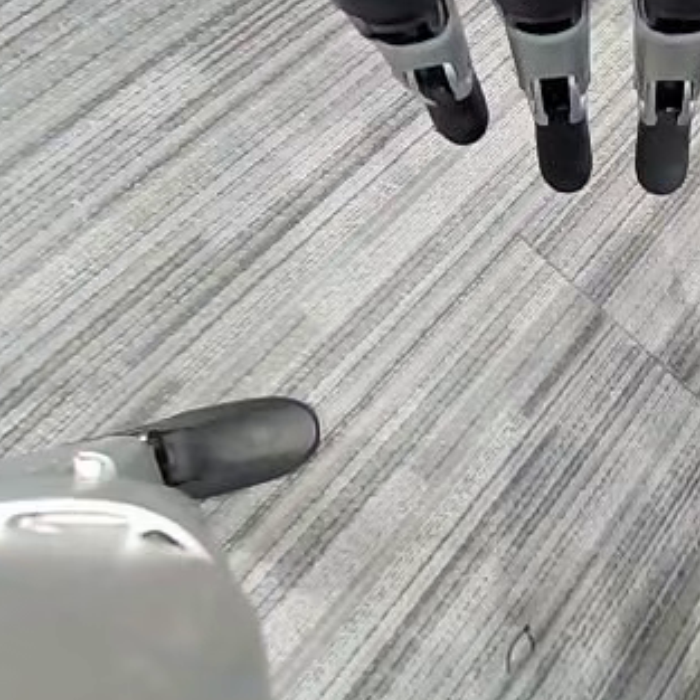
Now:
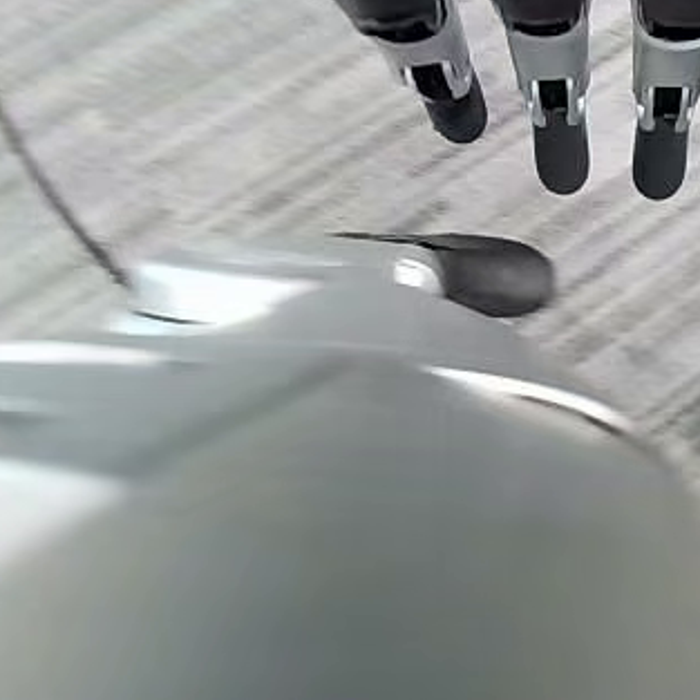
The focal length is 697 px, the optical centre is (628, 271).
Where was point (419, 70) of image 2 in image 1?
on the gripper
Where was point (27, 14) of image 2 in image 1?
out of view
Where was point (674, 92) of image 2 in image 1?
on the gripper
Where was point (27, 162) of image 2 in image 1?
out of view
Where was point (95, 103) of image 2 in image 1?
out of view
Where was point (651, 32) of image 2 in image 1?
on the gripper
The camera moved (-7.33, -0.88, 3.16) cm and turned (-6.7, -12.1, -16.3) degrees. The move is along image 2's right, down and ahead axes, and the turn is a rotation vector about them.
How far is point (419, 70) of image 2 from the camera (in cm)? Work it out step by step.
Same point in image 1: it moves with the camera, so can't triangulate
Depth by eye ≈ 13.9 cm
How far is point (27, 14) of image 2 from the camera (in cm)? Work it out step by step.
Same point in image 1: out of view, so can't triangulate
Depth by eye ≈ 46.8 cm
